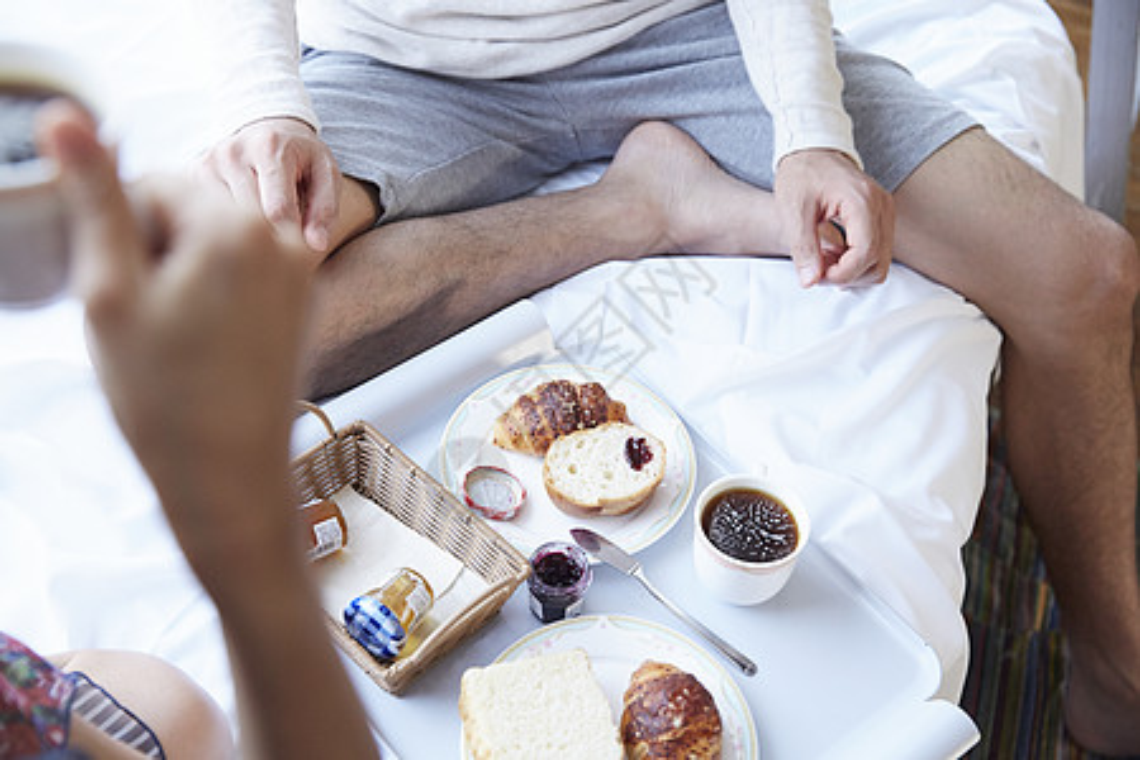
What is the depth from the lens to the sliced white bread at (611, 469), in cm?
98.0
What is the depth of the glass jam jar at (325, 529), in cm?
90.3
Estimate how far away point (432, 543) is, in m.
0.926
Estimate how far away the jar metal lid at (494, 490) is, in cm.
98.1
